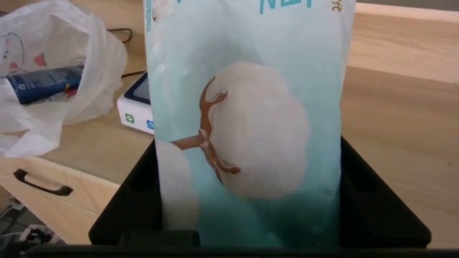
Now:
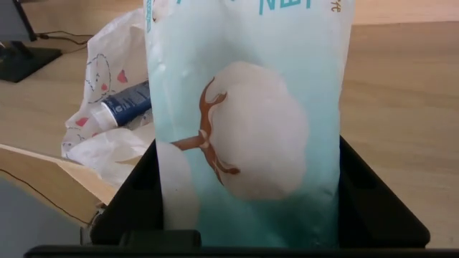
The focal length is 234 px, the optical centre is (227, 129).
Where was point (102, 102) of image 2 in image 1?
[6, 78]
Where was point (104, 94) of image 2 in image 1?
[13, 72]
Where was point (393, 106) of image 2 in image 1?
hidden
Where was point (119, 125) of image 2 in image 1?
[20, 103]
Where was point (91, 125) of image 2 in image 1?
out of view
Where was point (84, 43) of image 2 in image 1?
hidden
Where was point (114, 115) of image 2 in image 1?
[15, 92]
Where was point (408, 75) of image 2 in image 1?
hidden
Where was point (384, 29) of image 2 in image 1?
hidden
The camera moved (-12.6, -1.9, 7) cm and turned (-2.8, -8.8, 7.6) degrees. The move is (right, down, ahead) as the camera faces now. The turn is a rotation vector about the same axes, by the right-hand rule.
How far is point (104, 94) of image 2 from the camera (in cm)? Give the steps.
In image 1: (13, 72)
Lens distortion: small
Without the rotation = (13, 72) rotated by (2.8, 8.8, -7.6) degrees = (64, 91)
Parallax in x = 64 − 104 = -40 px
Pixels from centre = 64 − 227 = -163 px
Depth = (focal length × move right − pixels from centre × move ahead) / parallax = (234 × (-12.6) − (-163) × 7) / (-40) = (-2948.4 − (-1141)) / (-40) = -1807.4 / (-40) = 45.2 cm
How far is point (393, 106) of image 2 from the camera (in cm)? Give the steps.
In image 1: hidden, so can't triangulate
Estimated depth ≈ 33.0 cm
